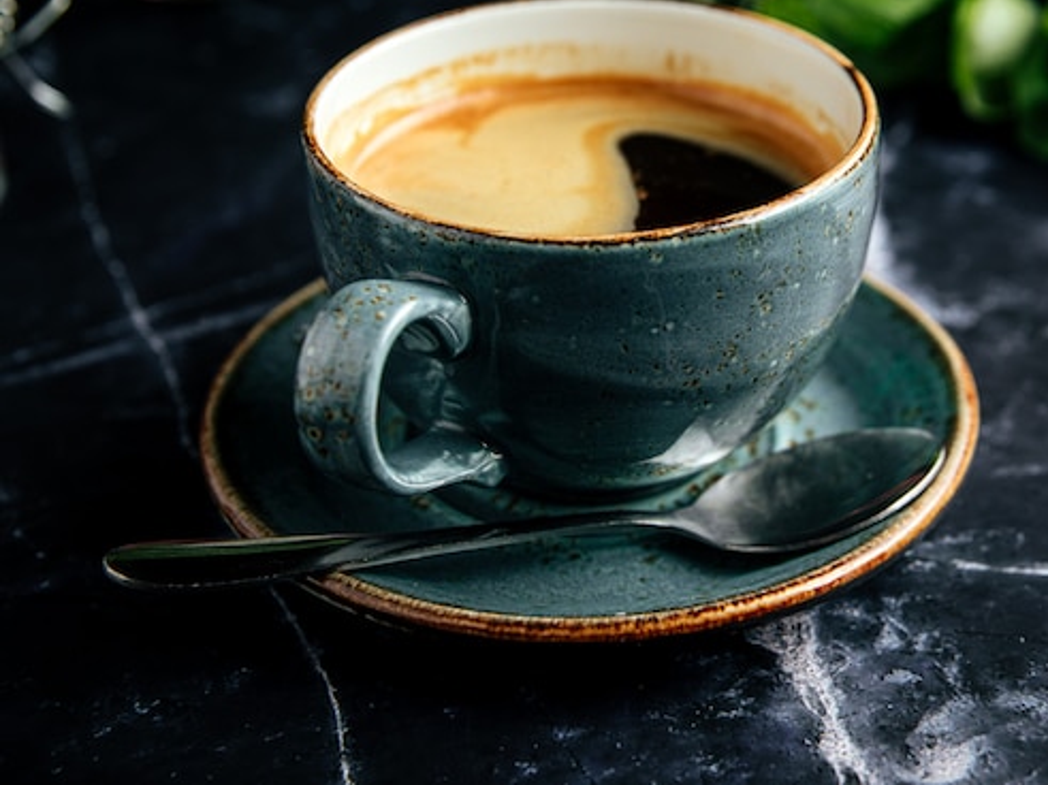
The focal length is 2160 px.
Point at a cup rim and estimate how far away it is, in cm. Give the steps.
Location: (634, 233)
Edges: (302, 122), (878, 122)
Size in the image = 878 - 302 = 576 px
Actual size ~ 9.4 cm
Depth = focal length * actual size / size in the image = 2160 * 9.4 / 576 = 35.2 cm
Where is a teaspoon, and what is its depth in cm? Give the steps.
Location: (718, 519)
Edges: (116, 577), (935, 468)
Size in the image = sqrt((935 - 116)**2 + (577 - 468)**2) = 826 px
Actual size ~ 13.7 cm
Depth = focal length * actual size / size in the image = 2160 * 13.7 / 826 = 35.8 cm
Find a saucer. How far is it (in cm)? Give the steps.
Location: (592, 568)
Edges: (227, 517), (963, 472)
Size in the image = sqrt((963 - 227)**2 + (517 - 472)**2) = 737 px
Actual size ~ 12.2 cm
Depth = focal length * actual size / size in the image = 2160 * 12.2 / 737 = 35.8 cm
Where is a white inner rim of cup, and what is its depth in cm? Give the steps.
Location: (592, 52)
Edges: (327, 73), (844, 60)
Size in the image = sqrt((844 - 327)**2 + (73 - 60)**2) = 517 px
Actual size ~ 9.8 cm
Depth = focal length * actual size / size in the image = 2160 * 9.8 / 517 = 40.9 cm
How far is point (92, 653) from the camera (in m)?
0.352
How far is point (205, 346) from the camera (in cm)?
44.2
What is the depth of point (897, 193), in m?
0.510
